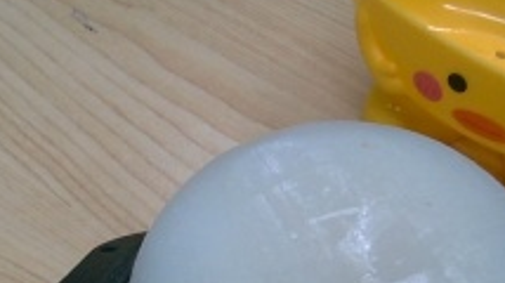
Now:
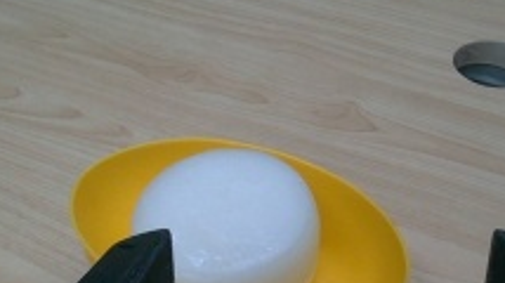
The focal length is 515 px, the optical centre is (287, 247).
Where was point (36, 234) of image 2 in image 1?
[229, 30]
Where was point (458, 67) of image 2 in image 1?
out of view
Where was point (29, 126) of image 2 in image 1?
out of view
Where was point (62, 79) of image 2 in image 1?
out of view
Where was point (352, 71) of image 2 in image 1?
out of view
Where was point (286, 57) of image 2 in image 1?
out of view
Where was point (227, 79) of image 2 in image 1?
out of view
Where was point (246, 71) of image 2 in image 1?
out of view
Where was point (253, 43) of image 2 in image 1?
out of view
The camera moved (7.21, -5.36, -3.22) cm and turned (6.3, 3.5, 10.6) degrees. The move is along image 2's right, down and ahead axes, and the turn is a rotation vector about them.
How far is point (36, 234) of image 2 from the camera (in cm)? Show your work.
Same point in image 1: (229, 30)
Lens distortion: small
With the camera's turn undone = (229, 30) rotated by (-6.3, -3.5, -10.6) degrees = (167, 108)
Parallax in x = 167 - 36 = 131 px
Pixels from centre = 167 - 287 = -120 px
Depth = (focal length * move right - pixels from centre * move ahead) / parallax = (515 * 7.21 - (-120) * (-3.22)) / 131 = (3713.15 - 386.4) / 131 = 3326.75 / 131 = 25.4 cm
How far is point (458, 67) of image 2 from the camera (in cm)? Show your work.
Same point in image 1: out of view, so can't triangulate
Depth by eye ≈ 33.6 cm
